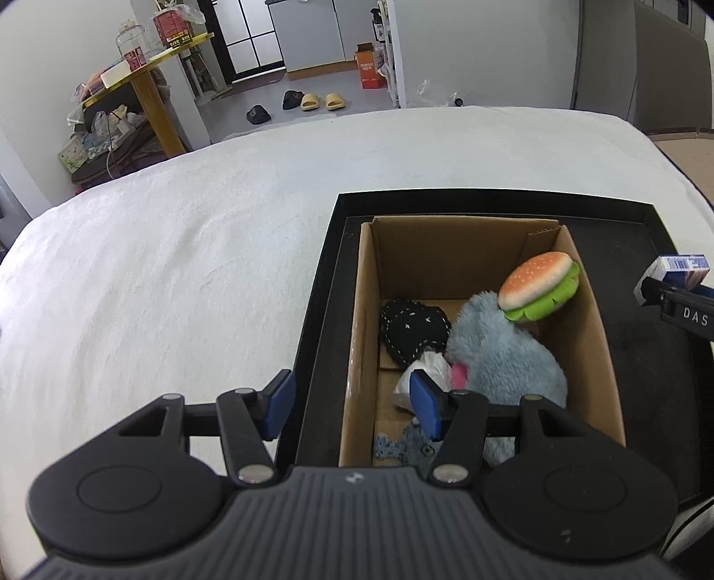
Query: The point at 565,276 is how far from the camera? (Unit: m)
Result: 0.158 metres
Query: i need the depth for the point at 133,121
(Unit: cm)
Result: 98.5 centimetres
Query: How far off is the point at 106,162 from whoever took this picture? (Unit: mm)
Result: 896 millimetres
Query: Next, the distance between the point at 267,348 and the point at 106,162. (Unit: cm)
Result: 116.7 centimetres
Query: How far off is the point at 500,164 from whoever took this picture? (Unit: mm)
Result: 393 millimetres
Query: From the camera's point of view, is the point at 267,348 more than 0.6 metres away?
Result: no
